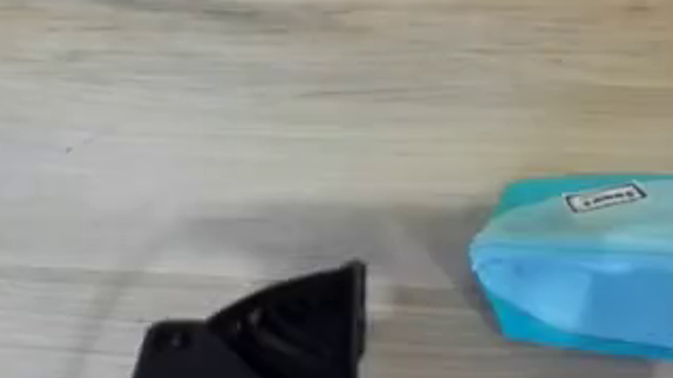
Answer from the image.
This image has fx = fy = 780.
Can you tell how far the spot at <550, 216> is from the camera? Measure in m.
0.327 metres
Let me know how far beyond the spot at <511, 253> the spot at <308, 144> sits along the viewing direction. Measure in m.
0.060 metres
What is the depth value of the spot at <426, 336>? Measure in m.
0.369 metres
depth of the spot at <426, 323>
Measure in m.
0.370 metres
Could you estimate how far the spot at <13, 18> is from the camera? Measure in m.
0.396 metres
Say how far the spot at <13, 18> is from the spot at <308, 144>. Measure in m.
0.157 metres
